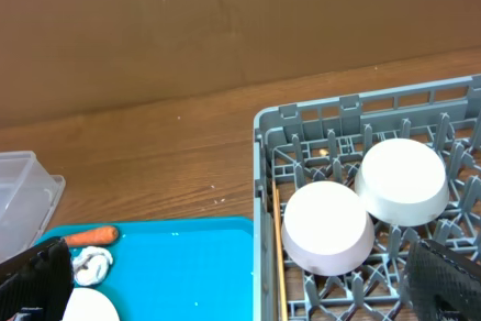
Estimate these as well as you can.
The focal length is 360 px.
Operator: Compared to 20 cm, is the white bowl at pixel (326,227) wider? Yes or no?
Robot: no
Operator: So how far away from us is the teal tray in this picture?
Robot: 52 cm
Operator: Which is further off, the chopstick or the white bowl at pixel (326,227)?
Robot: the chopstick
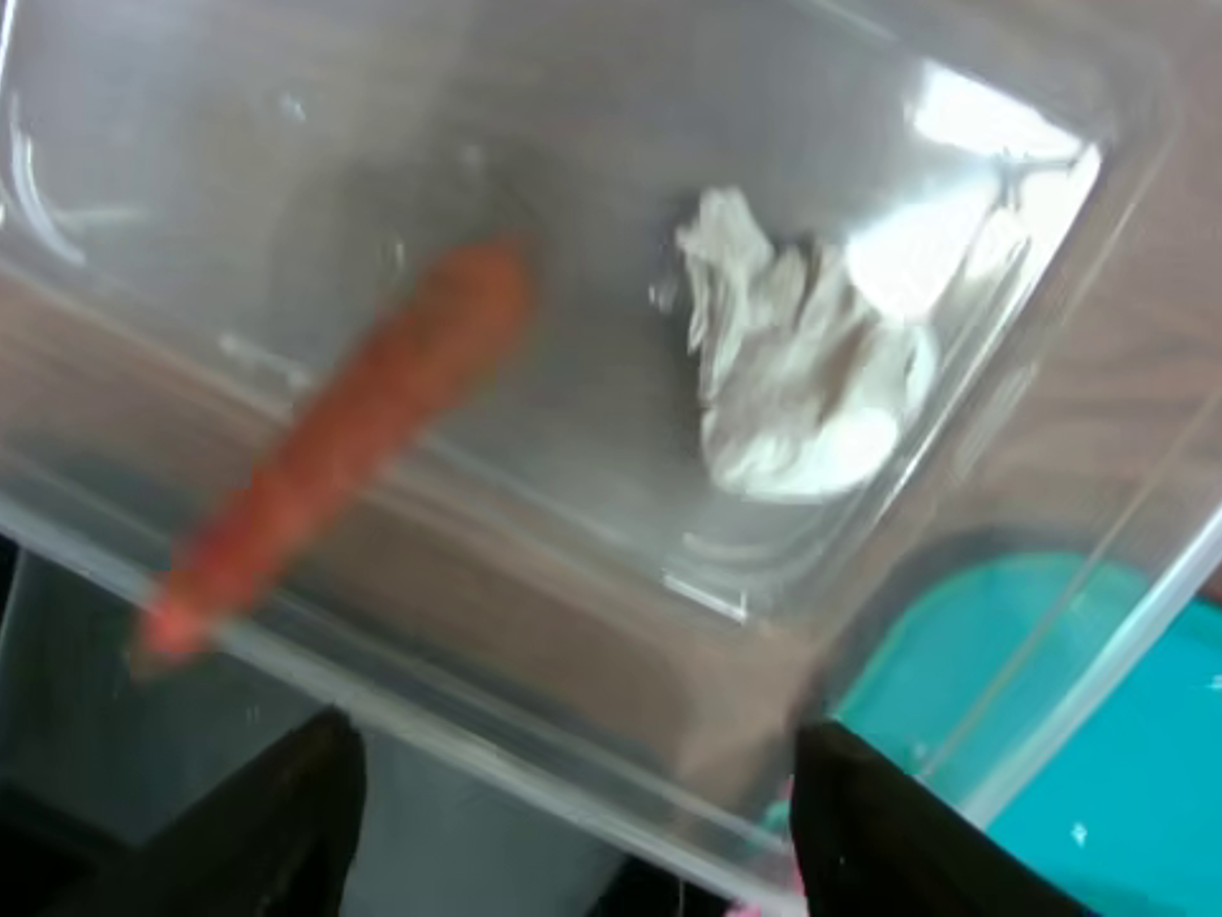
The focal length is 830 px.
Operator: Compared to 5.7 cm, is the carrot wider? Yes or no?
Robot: no
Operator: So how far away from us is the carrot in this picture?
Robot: 25 cm
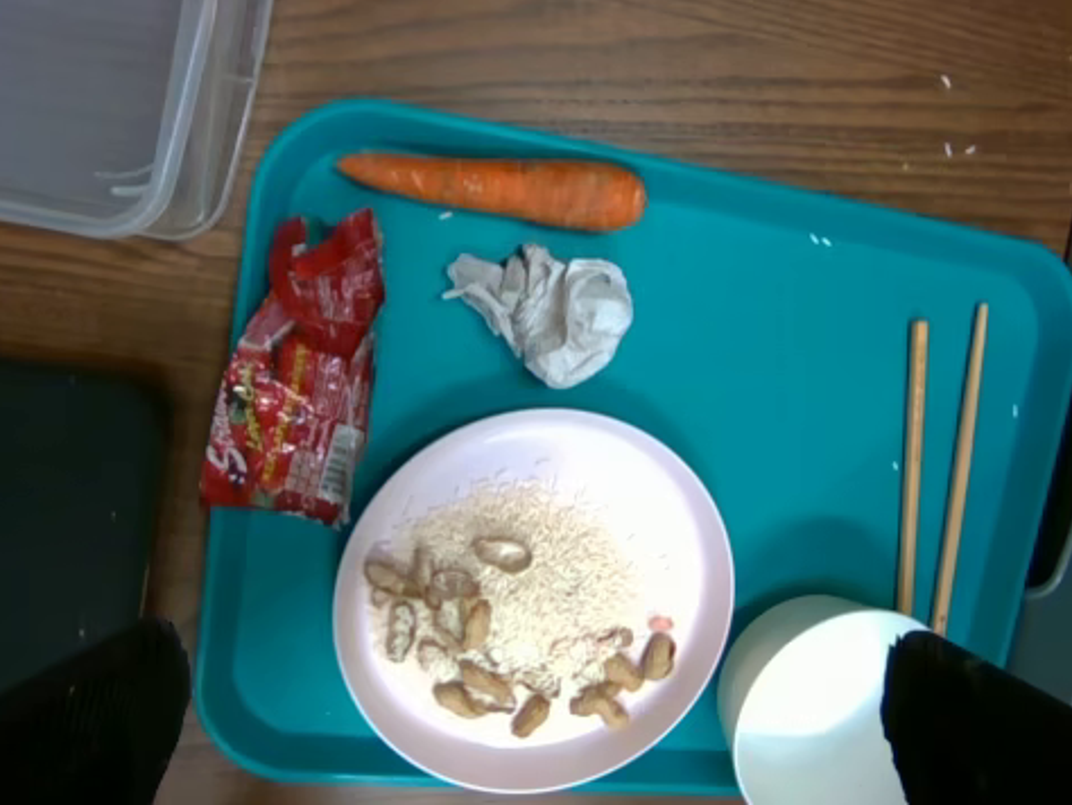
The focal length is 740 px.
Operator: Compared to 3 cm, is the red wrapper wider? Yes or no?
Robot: yes
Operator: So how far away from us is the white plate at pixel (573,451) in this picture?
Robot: 34 cm
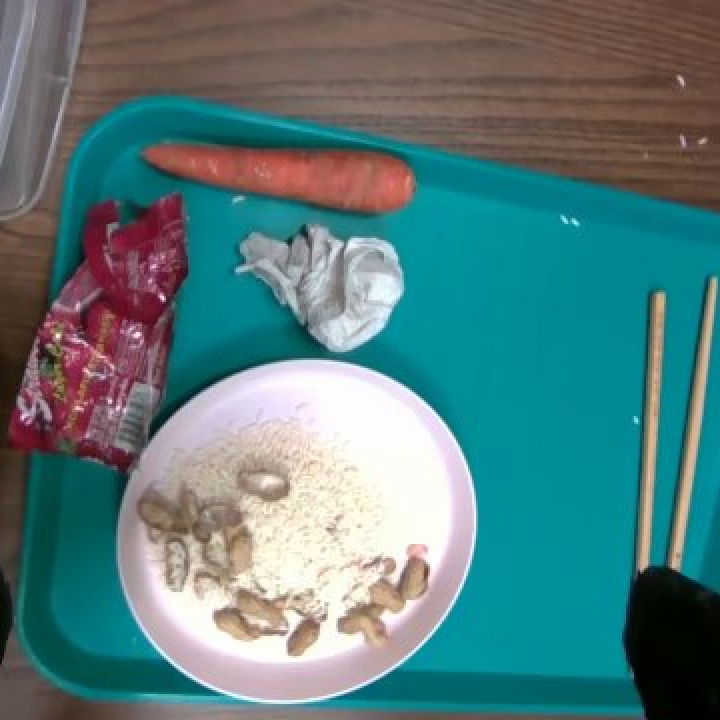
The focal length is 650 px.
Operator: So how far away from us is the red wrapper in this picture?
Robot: 30 cm
